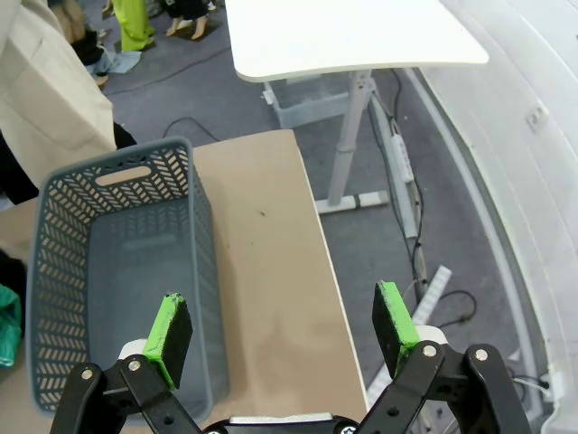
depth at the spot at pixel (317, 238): 43.9 centimeters
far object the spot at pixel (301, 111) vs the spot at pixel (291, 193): The spot at pixel (301, 111)
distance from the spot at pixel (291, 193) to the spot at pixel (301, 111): 119.3 centimeters
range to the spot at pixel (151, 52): 197.1 centimeters
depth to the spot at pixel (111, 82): 186.6 centimeters
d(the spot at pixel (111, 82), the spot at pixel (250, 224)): 205.7 centimeters
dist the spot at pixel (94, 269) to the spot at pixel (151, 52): 211.2 centimeters
